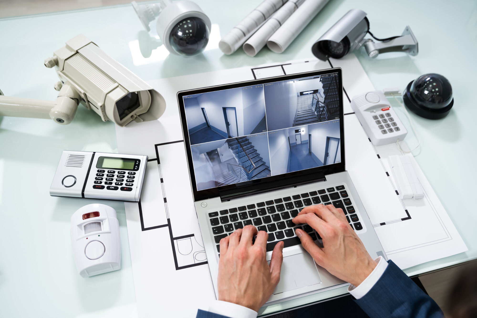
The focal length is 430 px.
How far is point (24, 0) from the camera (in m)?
1.376
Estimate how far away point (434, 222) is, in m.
1.012
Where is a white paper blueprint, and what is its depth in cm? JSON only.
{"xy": [176, 214], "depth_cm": 99.6}
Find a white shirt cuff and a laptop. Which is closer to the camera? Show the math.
White shirt cuff: pixel (369, 279), depth ≈ 86.9 cm
Laptop: pixel (271, 167), depth ≈ 99.0 cm
Depths: 86.9 < 99.0
Answer: white shirt cuff
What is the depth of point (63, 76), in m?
1.064
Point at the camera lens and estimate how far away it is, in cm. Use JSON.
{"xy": [189, 36], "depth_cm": 115.1}
